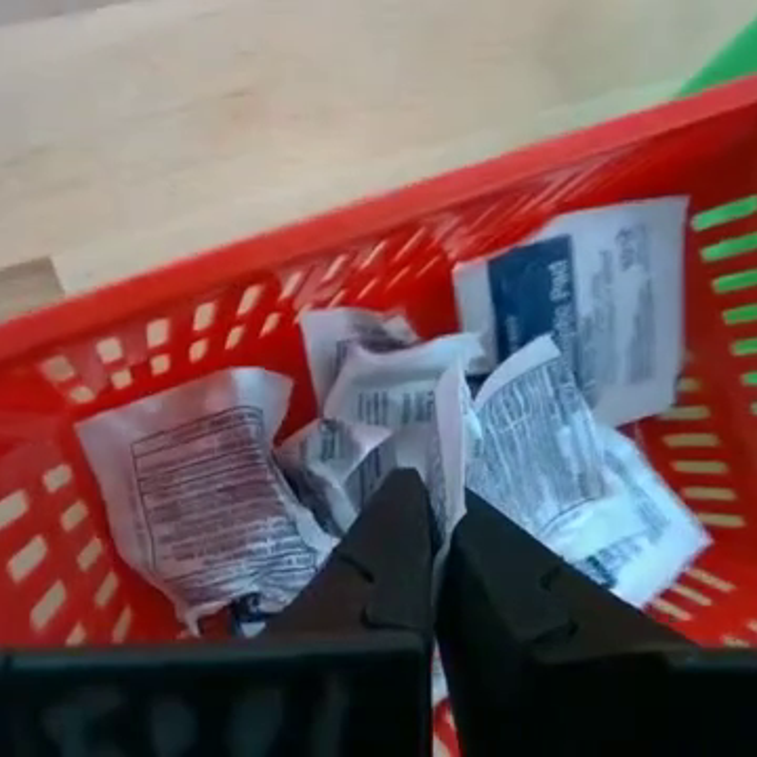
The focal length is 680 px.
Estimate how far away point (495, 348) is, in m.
0.141
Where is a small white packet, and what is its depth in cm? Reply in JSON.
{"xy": [326, 451], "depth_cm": 12.3}
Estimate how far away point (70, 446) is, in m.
0.120
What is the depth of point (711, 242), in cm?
14.0
